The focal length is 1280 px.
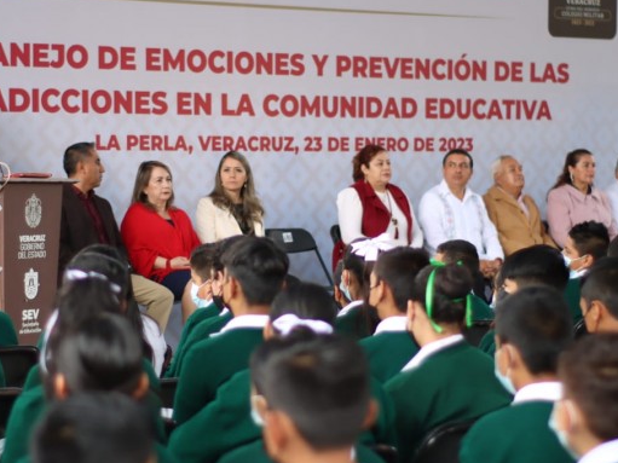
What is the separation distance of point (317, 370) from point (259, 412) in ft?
0.75

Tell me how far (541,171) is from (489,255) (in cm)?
108

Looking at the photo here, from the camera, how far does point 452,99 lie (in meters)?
8.79

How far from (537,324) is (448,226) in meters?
5.57

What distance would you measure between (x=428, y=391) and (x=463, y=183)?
210 inches

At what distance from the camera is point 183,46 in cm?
781

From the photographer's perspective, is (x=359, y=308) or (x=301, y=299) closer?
(x=301, y=299)

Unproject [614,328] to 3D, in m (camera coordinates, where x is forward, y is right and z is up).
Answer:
(3.68, 0.87, -0.28)

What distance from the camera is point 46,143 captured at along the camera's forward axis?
7.39 m

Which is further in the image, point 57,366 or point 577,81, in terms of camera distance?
point 577,81

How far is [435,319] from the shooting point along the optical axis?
330cm

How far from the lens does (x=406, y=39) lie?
8592 millimetres

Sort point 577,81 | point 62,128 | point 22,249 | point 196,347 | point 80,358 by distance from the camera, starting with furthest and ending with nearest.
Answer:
1. point 577,81
2. point 62,128
3. point 22,249
4. point 196,347
5. point 80,358

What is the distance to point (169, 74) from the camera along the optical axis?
7776 mm

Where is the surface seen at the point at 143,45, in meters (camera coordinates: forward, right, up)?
(7.68, -1.00, 1.13)

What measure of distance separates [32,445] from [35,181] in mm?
4411

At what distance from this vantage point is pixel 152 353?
12.9ft

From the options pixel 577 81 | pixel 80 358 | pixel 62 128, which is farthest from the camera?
pixel 577 81

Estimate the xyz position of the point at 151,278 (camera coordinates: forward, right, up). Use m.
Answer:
(7.43, -0.92, -0.28)

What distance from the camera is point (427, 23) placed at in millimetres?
8653

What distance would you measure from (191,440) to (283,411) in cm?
105

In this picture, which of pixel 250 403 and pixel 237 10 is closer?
pixel 250 403

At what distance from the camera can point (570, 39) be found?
9.22 meters
